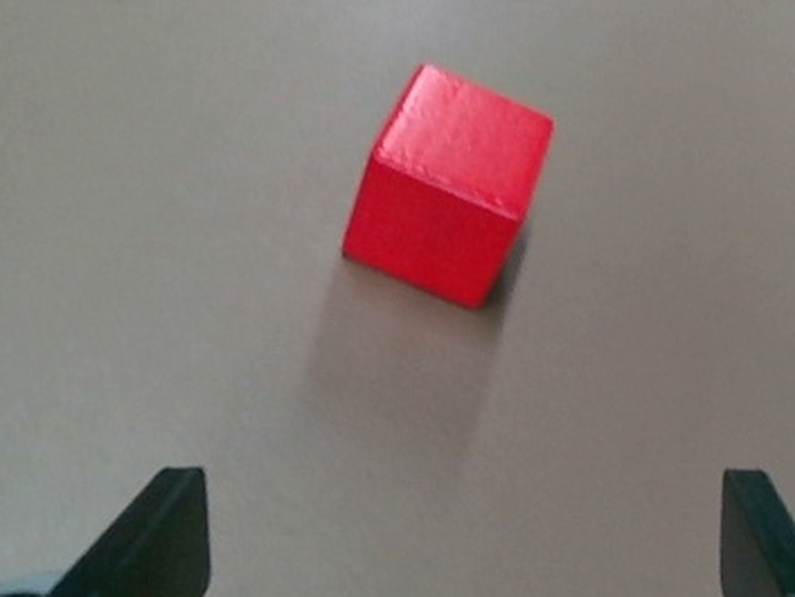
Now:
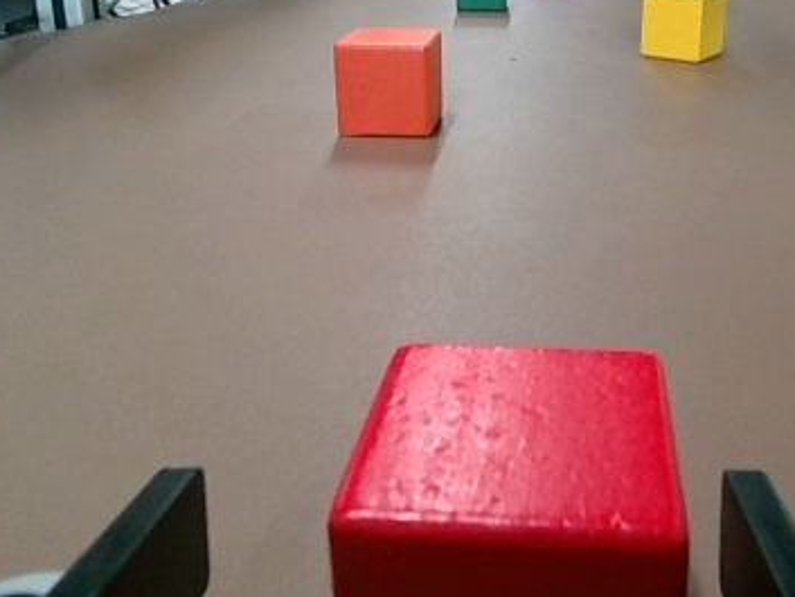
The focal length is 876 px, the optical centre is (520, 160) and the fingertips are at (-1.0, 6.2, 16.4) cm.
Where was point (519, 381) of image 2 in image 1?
[476, 110]
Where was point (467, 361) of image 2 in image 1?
[453, 85]
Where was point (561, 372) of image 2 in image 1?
[500, 113]
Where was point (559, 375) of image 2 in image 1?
[498, 114]
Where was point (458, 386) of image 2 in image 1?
[444, 99]
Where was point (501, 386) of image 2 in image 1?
[466, 109]
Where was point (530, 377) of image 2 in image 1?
[483, 109]
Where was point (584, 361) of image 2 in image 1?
[515, 112]
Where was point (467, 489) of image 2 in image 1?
[435, 158]
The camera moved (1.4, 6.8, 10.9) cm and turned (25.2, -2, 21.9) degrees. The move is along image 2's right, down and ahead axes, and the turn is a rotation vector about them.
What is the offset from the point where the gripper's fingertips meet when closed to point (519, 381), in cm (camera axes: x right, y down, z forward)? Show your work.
Same point in image 1: (476, 110)
Lens distortion: small
With the camera's turn undone = (476, 110) rotated by (-25.2, 2, -21.9) degrees = (565, 519)
Disparity in y = 519 - 381 = 138 px
Pixels from centre = 519 - 160 = 359 px
Depth = (focal length · move down - pixels from centre · move ahead) / disparity = (876 · 6.8 - 359 · 10.9) / 138 = (5956.8 - 3913.1) / 138 = 2043.7 / 138 = 14.8 cm
Right of the camera = (x - centre x) · depth / focal length = (519 - 520) · 14.8 / 876 = 0.0 cm
Down from the camera = (y - centre y) · depth / focal length = (381 - 160) · 14.8 / 876 = 3.7 cm
From the fingertips = (right, down, depth) - fingertips = (0.0, 3.7, 14.8) - (-1.0, 6.2, 16.4) = (1.0, -2.5, -1.6) cm
Between the fingers? no
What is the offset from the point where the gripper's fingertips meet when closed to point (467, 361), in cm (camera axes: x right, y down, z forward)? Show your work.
Same point in image 1: (453, 85)
Lens distortion: small
With the camera's turn undone = (453, 85) rotated by (-25.2, 2, -21.9) degrees = (533, 501)
Disparity in y = 501 - 361 = 140 px
Pixels from centre = 501 - 160 = 341 px
Depth = (focal length · move down - pixels from centre · move ahead) / disparity = (876 · 6.8 - 341 · 10.9) / 140 = (5956.8 - 3716.9) / 140 = 2239.9 / 140 = 16.0 cm
Right of the camera = (x - centre x) · depth / focal length = (467 - 520) · 16.0 / 876 = -1.0 cm
Down from the camera = (y - centre y) · depth / focal length = (361 - 160) · 16.0 / 876 = 3.7 cm
From the fingertips = (right, down, depth) - fingertips = (-1.0, 3.7, 16.0) - (-1.0, 6.2, 16.4) = (0.0, -2.5, -0.4) cm
Between the fingers? no
